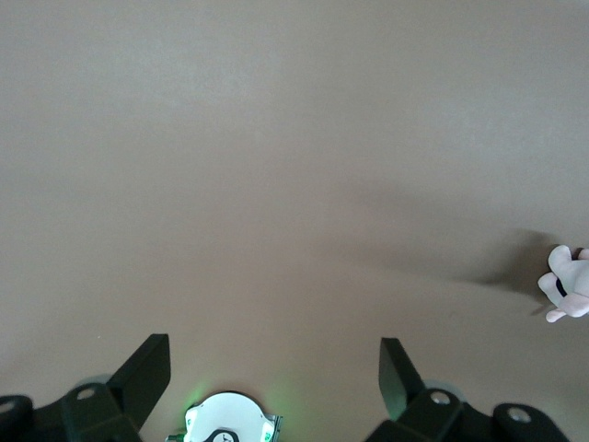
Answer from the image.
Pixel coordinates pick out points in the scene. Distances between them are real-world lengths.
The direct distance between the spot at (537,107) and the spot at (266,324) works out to 598 mm.
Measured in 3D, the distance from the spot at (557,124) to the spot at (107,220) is 785 mm.
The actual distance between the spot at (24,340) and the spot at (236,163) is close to 545 mm.
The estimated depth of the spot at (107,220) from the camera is 628 mm.
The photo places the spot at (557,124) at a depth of 587 mm.
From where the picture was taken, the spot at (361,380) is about 700 mm away.
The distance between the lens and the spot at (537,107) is 580 mm.
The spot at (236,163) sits 602 mm from the camera.
